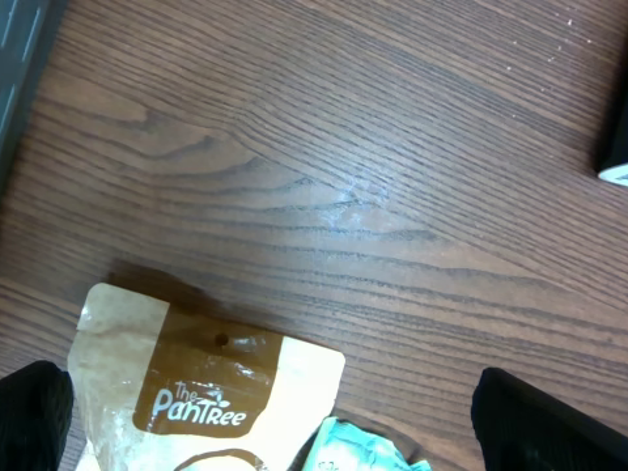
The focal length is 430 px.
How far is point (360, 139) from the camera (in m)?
0.25
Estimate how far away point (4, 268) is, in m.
0.25
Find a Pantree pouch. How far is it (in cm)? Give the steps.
Location: (206, 391)
Edge pixels: (68, 367), (309, 436)
Span in the image = √((309 - 68)² + (436 - 367)²) = 251 px
Physical span ≈ 14.3 cm
Depth = focal length · physical span / span in the image = 430 · 14.3 / 251 = 24.5 cm
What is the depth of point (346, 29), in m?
0.24
